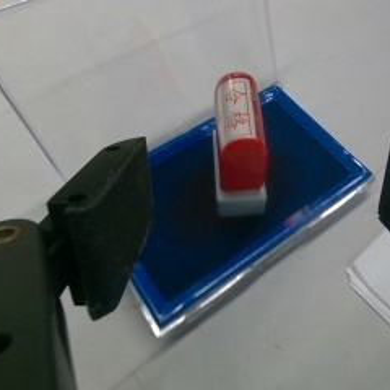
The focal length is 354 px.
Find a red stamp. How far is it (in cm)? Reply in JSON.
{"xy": [241, 146], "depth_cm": 13.5}
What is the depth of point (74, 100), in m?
0.183
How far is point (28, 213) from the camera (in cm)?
18.8
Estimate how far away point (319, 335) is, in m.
0.165
